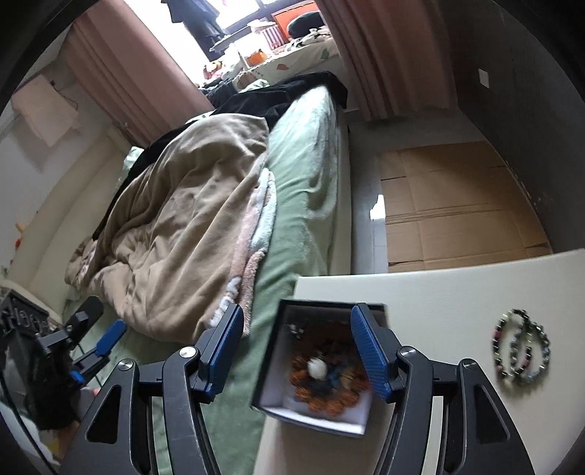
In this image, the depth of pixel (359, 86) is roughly 1039mm.
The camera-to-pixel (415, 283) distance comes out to 227mm.
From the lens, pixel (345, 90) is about 936mm away.
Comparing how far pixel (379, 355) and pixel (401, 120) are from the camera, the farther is pixel (401, 120).
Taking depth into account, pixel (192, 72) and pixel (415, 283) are 2553mm apart.
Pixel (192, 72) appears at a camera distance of 1555mm.
